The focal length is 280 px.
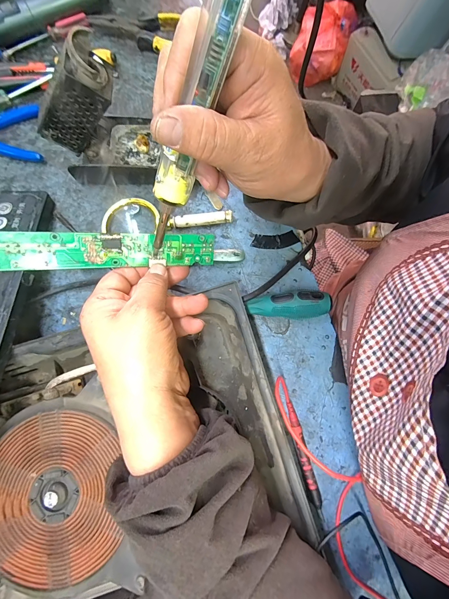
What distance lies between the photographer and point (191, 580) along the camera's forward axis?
162 mm

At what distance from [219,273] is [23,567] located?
1.034 feet

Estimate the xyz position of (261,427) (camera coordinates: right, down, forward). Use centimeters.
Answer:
(3.6, 12.3, 27.5)

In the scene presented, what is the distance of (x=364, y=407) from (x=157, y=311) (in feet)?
0.58

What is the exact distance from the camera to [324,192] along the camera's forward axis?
0.719ft

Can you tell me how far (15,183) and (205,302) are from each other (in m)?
0.31

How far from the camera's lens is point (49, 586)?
233 millimetres

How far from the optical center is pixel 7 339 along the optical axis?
26.4 cm

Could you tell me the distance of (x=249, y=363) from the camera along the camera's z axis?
276 millimetres

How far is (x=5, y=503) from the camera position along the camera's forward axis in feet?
0.81

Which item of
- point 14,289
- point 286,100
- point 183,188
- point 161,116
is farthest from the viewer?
point 14,289

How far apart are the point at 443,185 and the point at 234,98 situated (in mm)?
181

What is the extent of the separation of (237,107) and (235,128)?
0.02 meters

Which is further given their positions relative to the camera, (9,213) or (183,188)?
(9,213)

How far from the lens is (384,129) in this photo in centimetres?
25.5

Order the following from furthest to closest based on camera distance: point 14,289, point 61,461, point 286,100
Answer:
point 14,289 > point 61,461 > point 286,100

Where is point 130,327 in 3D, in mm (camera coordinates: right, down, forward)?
(-68, 20, 207)

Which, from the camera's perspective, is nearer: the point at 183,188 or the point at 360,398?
the point at 183,188

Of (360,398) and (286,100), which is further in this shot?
(360,398)

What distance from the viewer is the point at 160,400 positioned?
198 millimetres

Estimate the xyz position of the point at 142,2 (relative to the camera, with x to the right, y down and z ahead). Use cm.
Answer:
(-11.9, -42.9, 41.2)

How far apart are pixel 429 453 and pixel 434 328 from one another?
7.8 cm

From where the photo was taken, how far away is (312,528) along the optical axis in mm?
243
